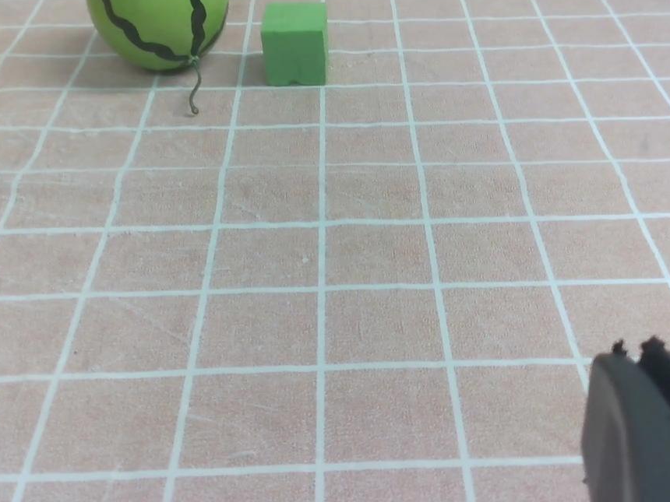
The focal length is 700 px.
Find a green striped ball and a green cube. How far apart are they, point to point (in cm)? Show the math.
Green striped ball: pixel (157, 3), depth ≈ 37.7 cm
Green cube: pixel (294, 43), depth ≈ 39.7 cm
Difference in the image plane ≈ 7.3 cm
Depth difference = 39.7 − 37.7 = 2.0 cm
Total distance = √(difference in the image plane² + depth difference²) = √(7.3² + 2.0²) = 7.6 cm
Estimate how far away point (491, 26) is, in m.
0.46
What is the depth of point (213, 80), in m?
0.42
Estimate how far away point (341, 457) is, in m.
0.24
